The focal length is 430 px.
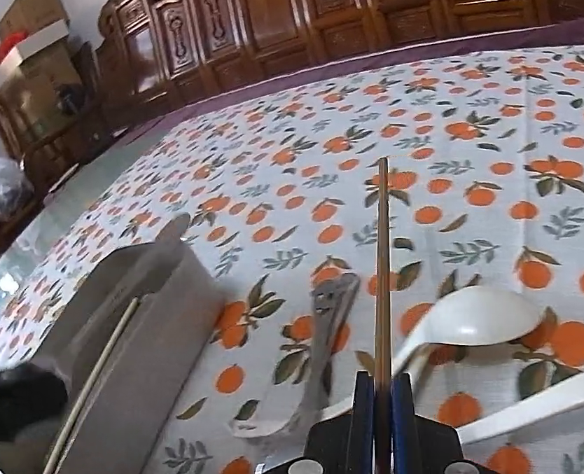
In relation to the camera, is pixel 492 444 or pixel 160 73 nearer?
pixel 492 444

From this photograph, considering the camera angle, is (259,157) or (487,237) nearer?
(487,237)

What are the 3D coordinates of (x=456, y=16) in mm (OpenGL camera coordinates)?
(438, 654, -1068)

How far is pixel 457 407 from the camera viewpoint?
0.18 metres

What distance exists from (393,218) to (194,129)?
589mm

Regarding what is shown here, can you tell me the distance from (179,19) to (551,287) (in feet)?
5.79

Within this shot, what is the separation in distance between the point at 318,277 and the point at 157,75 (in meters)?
1.78

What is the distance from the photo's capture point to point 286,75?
53.31 inches

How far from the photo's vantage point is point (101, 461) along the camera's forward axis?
0.20 m

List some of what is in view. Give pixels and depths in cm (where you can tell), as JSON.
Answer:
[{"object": "grey tray", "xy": [153, 361], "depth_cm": 25.1}, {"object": "brown chopstick", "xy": [382, 265]}]

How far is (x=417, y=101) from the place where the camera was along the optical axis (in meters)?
0.48

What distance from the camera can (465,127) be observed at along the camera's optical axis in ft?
1.27

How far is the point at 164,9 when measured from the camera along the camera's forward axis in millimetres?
1589

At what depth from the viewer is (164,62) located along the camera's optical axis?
171.7cm

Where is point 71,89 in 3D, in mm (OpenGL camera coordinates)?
(-1067, 700, -1772)

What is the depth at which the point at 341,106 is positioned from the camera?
562 mm

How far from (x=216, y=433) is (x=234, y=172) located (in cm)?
35.4

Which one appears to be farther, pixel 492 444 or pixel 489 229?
pixel 489 229
